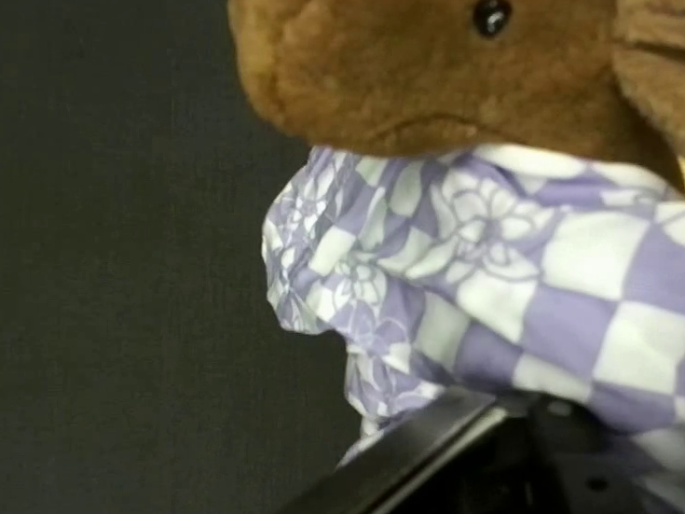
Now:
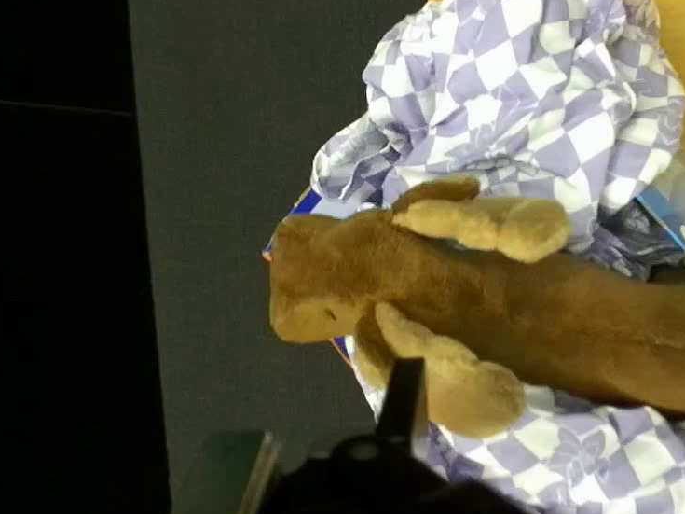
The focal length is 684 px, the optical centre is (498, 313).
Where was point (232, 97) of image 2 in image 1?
[60, 249]
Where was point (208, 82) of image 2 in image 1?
[31, 231]
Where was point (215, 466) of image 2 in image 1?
on the gripper
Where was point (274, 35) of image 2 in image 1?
[118, 192]
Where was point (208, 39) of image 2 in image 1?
[35, 188]
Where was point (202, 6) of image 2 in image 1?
[31, 155]
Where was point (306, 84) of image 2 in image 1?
[152, 242]
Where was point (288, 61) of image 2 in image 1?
[132, 217]
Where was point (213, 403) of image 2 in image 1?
out of view
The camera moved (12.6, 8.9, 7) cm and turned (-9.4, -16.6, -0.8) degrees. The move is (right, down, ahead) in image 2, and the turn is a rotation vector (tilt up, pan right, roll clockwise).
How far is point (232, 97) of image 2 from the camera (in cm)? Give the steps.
In image 1: (60, 249)
Lens distortion: small
Corrected for the turn = (60, 249) rotated by (9.4, 16.6, 0.8) degrees = (295, 144)
Parallax in x = 295 − 232 = 63 px
Pixels from centre = 295 − 498 = -203 px
Depth = (focal length × move right − pixels from centre × move ahead) / parallax = (684 × 12.6 − (-203) × 7) / 63 = (8618.4 − (-1421)) / 63 = 10039.4 / 63 = 159.4 cm
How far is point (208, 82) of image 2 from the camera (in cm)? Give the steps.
In image 1: (31, 231)
Lens distortion: small
Corrected for the turn = (31, 231) rotated by (9.4, 16.6, 0.8) degrees = (272, 128)
Parallax in x = 272 − 208 = 64 px
Pixels from centre = 272 − 498 = -226 px
Depth = (focal length × move right − pixels from centre × move ahead) / parallax = (684 × 12.6 − (-226) × 7) / 64 = (8618.4 − (-1582)) / 64 = 10200.4 / 64 = 159.4 cm
